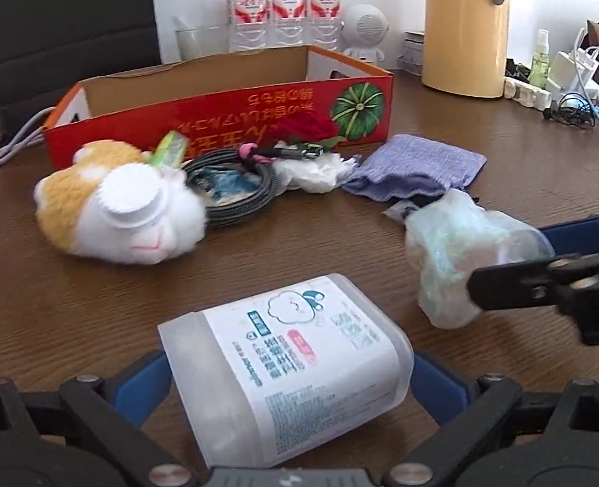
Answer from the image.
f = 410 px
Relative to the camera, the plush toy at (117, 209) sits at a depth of 8.1 inches.
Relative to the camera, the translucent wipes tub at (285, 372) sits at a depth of 4.9 inches.
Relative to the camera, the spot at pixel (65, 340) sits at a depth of 7.8 inches.
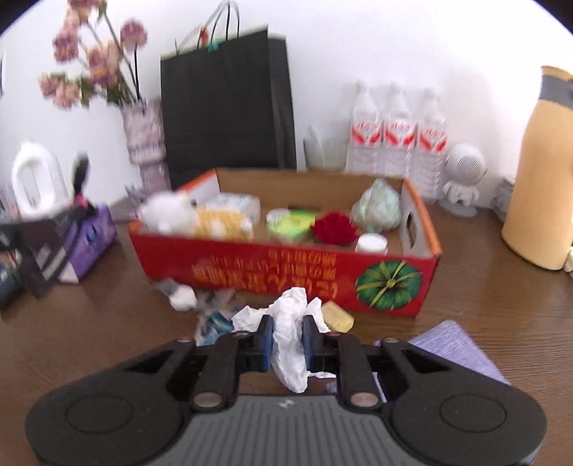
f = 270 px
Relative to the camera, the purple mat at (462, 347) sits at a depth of 7.2 inches.
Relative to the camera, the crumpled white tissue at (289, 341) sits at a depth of 4.9 inches.
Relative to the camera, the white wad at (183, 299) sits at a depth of 10.3 inches.
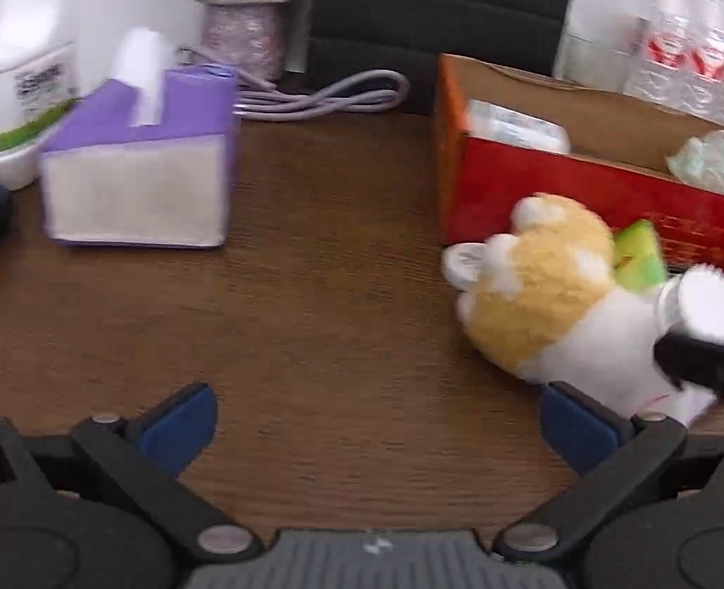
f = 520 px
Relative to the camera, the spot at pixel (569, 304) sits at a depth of 7.4 inches.
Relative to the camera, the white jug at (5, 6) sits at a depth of 10.1 inches.
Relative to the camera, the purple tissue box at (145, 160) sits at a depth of 9.2 inches.
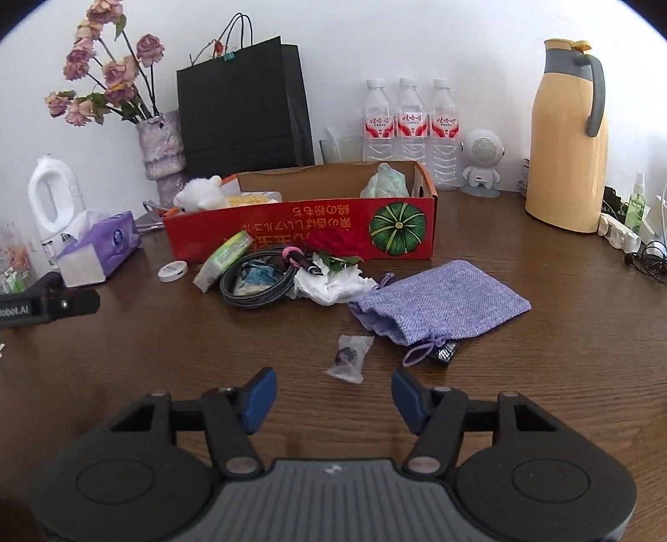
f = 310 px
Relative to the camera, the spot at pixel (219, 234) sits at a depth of 13.3 inches.
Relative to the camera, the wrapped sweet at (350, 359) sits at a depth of 7.9 inches.
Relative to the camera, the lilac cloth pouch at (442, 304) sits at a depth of 9.3 inches.
